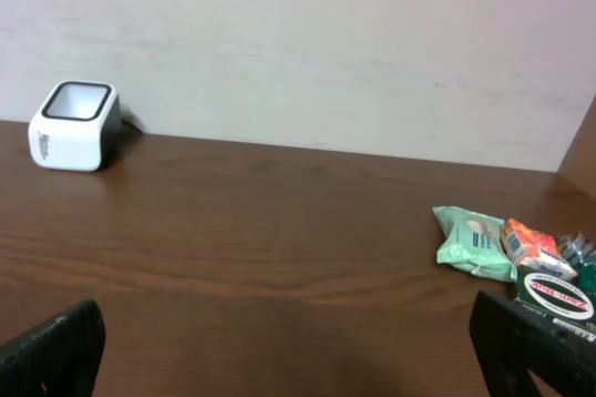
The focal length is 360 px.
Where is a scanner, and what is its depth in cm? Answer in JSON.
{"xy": [74, 125], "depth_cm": 44.0}
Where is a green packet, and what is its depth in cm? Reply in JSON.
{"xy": [473, 241], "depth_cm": 37.7}
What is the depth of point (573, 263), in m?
0.367
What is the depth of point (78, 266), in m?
0.327
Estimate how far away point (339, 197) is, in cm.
48.8
